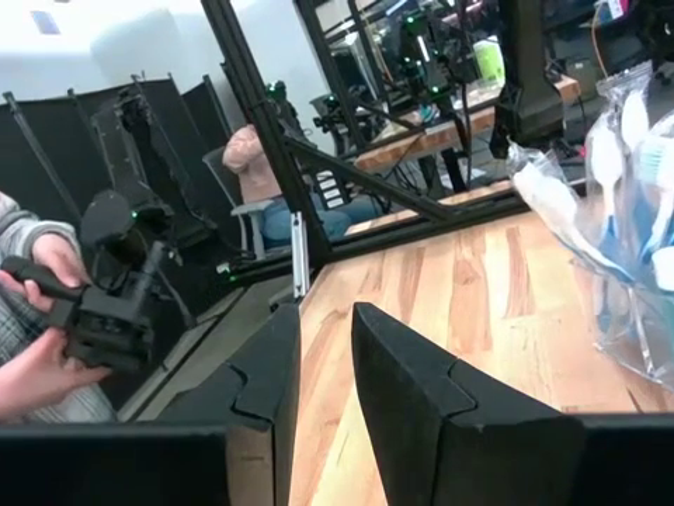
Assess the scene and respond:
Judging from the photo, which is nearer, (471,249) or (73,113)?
(471,249)

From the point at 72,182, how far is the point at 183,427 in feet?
9.53

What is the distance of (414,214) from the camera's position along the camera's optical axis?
83.9cm

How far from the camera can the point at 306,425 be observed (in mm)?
430

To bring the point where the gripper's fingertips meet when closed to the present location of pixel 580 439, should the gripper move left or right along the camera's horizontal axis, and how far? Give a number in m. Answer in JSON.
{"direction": "right", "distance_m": 0.020}

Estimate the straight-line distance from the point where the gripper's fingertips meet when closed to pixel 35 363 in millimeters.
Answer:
419

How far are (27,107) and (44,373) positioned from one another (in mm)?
2569

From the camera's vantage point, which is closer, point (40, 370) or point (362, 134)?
point (40, 370)

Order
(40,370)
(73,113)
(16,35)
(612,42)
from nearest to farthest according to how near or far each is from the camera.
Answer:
(40,370) < (73,113) < (16,35) < (612,42)

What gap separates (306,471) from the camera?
0.37 meters

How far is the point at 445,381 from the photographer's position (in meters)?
0.07

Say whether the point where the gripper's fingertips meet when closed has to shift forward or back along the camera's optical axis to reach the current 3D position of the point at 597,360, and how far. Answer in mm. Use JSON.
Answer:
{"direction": "forward", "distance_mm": 268}

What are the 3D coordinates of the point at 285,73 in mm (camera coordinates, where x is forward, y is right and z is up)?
(3057, -350, 1211)

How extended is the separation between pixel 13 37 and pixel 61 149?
4.184 feet

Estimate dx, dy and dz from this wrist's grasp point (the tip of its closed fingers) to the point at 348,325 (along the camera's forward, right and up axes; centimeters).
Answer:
(47.2, 1.4, -7.3)

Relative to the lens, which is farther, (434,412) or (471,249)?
(471,249)

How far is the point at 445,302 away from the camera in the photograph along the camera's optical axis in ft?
1.80

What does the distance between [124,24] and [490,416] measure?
13.399 ft

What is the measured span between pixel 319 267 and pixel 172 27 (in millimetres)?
3296

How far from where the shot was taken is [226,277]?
36.15 inches

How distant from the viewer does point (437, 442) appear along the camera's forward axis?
6.4 centimetres

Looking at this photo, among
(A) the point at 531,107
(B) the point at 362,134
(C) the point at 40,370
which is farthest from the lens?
(B) the point at 362,134

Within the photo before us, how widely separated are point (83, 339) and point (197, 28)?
353.1cm

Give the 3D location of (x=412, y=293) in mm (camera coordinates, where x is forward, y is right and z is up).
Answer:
(600, 95, -51)

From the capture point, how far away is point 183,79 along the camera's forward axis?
3.43 meters

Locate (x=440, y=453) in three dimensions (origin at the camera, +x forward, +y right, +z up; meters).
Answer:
(0.063, 0.014, -0.027)

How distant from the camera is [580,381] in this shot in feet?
1.20
